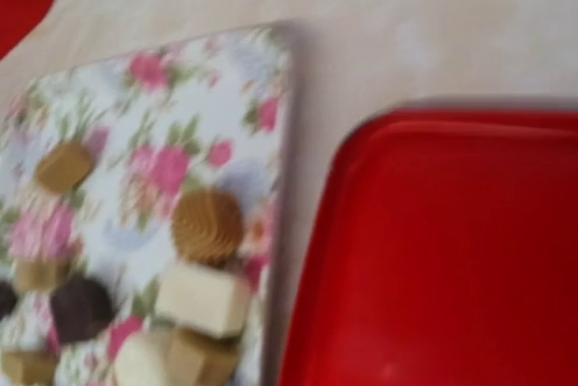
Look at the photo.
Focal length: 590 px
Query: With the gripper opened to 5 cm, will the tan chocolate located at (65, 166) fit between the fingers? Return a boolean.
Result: True
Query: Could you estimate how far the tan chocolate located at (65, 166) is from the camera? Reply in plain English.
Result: Close to 28.0 cm.
